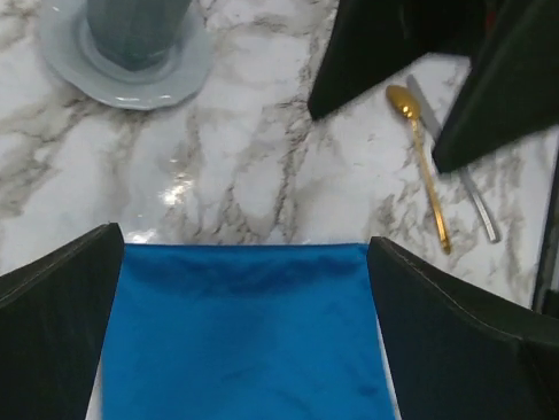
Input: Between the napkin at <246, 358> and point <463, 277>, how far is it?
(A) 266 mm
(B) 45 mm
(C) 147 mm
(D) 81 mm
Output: A
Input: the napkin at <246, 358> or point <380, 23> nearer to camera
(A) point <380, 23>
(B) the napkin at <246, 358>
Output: A
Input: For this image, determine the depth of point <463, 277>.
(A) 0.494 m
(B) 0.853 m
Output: A
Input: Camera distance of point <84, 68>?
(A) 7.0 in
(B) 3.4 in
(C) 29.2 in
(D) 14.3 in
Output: D
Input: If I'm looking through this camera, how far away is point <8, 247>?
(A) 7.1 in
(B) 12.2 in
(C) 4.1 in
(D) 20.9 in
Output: B
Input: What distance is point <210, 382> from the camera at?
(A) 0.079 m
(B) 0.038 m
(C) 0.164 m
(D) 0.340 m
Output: D
